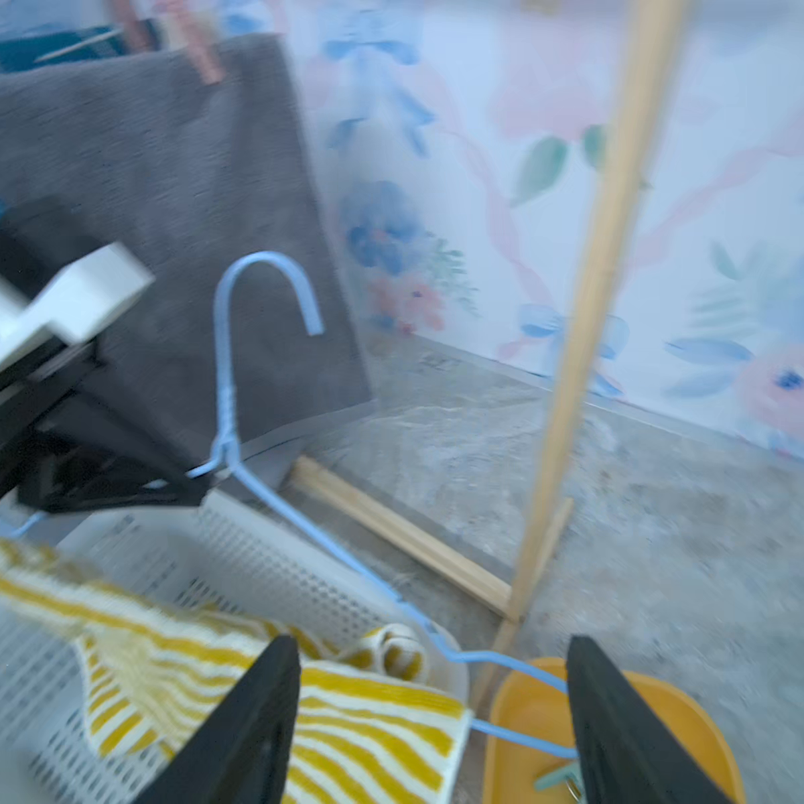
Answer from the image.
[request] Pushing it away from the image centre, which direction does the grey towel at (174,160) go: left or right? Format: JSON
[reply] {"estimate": "left"}
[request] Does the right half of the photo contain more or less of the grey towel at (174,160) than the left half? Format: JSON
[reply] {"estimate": "less"}
